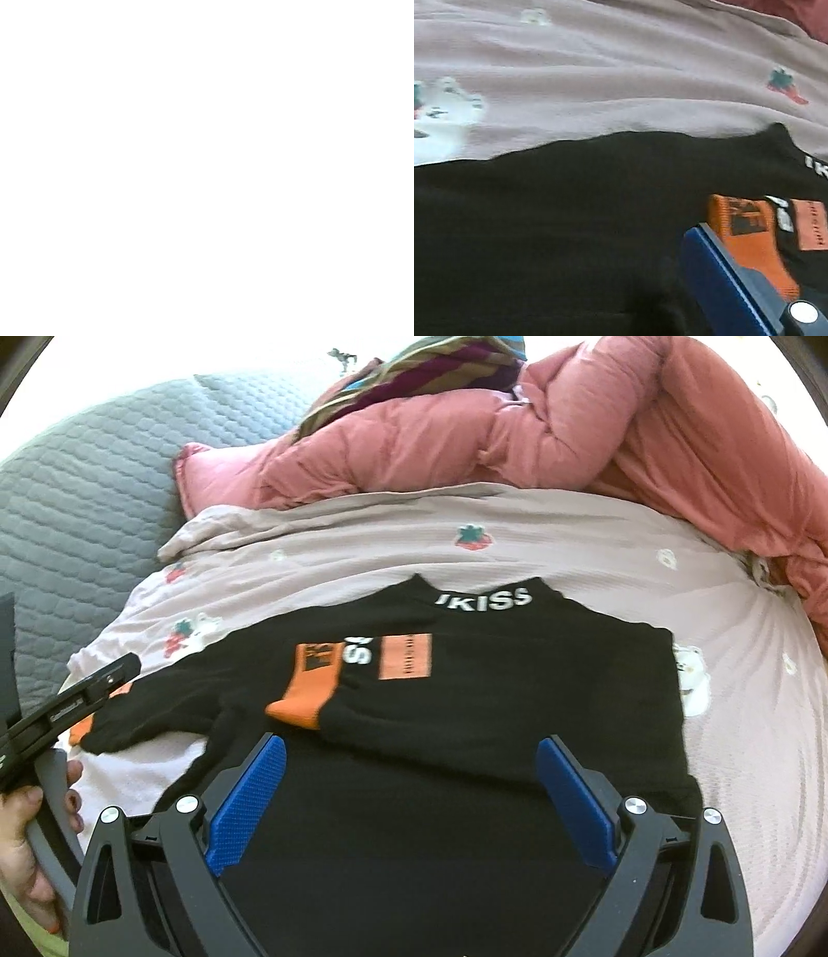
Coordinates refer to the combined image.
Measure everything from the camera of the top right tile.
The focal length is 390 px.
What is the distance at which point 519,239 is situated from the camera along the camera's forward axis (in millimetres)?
208

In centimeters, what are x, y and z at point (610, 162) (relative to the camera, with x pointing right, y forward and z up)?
(-0.7, 27.2, 0.4)

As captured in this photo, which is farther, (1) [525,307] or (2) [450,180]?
(2) [450,180]

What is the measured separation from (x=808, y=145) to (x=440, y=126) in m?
0.354

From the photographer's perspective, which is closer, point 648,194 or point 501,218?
point 501,218

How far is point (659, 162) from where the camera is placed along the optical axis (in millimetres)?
289

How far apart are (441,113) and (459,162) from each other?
0.175 ft

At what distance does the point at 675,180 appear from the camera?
0.281 meters

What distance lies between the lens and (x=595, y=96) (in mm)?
327

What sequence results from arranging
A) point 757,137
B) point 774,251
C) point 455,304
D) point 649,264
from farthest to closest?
point 757,137, point 774,251, point 649,264, point 455,304

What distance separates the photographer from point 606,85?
1.108ft

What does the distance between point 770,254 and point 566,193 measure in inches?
5.82

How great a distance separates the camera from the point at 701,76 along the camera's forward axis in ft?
1.268

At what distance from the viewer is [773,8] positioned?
1.740ft

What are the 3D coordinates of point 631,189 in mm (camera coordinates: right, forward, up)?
(7, 262, -14)

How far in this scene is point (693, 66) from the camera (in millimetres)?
411

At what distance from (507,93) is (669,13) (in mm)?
275
